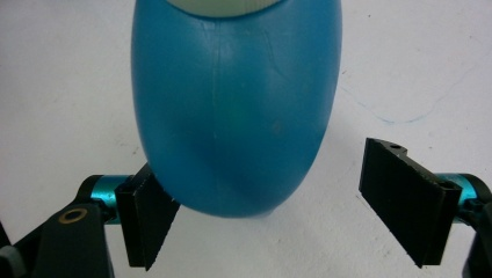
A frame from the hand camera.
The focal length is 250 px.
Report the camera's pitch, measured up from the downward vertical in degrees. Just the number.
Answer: 18
